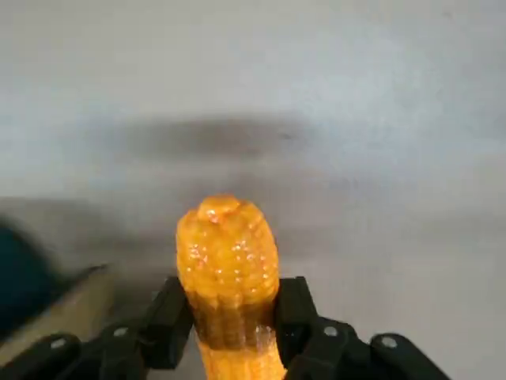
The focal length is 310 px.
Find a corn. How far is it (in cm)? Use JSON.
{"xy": [230, 270], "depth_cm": 11.3}
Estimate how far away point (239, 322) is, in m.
0.12
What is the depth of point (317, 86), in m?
0.23
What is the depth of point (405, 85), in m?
0.22
